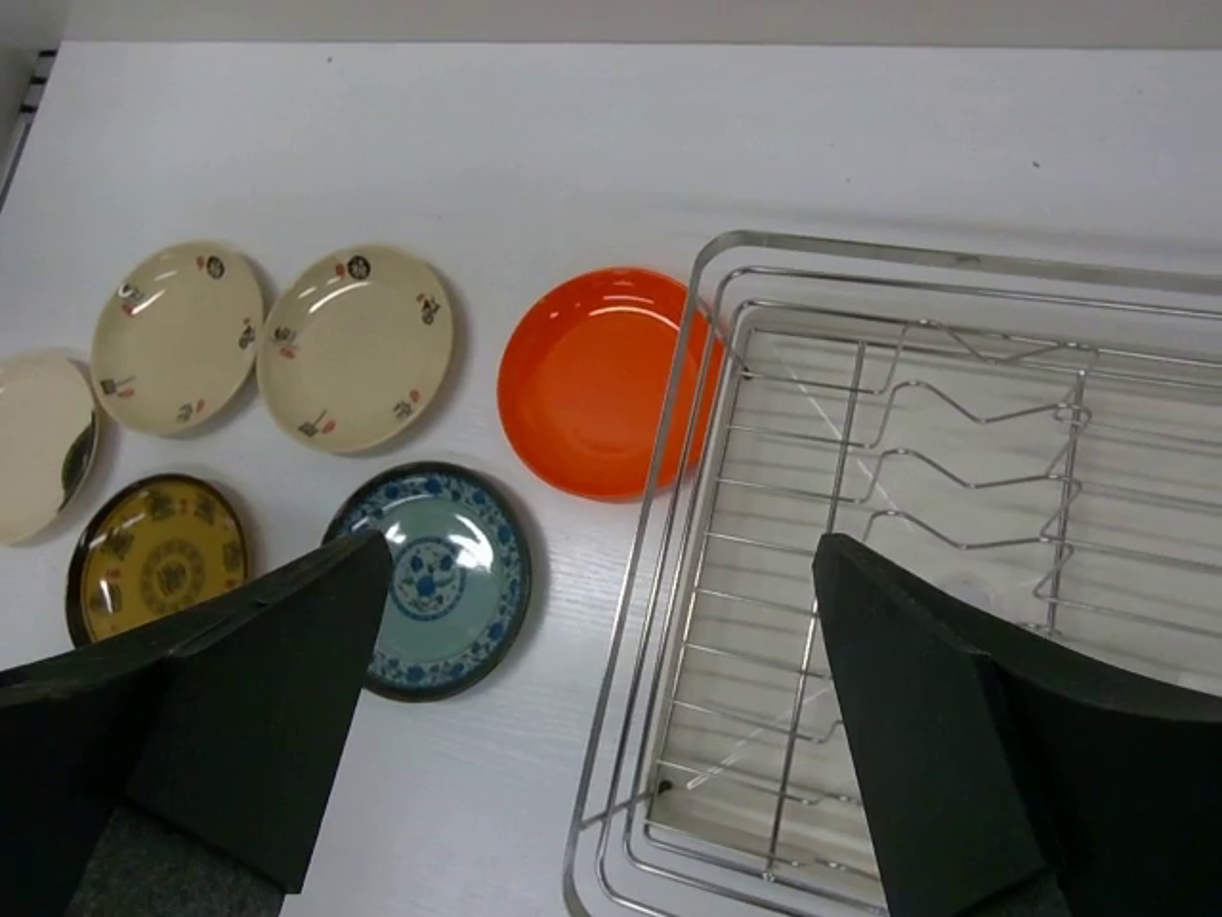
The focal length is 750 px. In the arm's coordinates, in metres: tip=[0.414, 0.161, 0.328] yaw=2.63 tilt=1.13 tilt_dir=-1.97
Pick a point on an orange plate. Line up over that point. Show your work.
Orange plate: pixel (587, 358)
Spot straight below the gripper: (740, 610)
Gap right in the picture ≈ -0.095 m
Gap up in the picture ≈ 0.162 m
Picture right, in the arm's axes = (cos(yaw), sin(yaw)) = (cos(2.63), sin(2.63)) = (-0.872, 0.490)
Picture up, in the arm's axes = (-sin(yaw), cos(yaw)) = (-0.490, -0.872)
Move = gap right × picture right + gap up × picture up = -0.095 × (-0.872, 0.490) + 0.162 × (-0.490, -0.872) = (0.003, -0.188) m
Goal = tip + move = (0.414, 0.161) + (0.003, -0.188) = (0.417, -0.027) m
Length of the move = √(0.003² + (-0.188)²) = 0.188 m
Lined up already (within 0.02 m)? 0.188 ≥ 0.02, so no
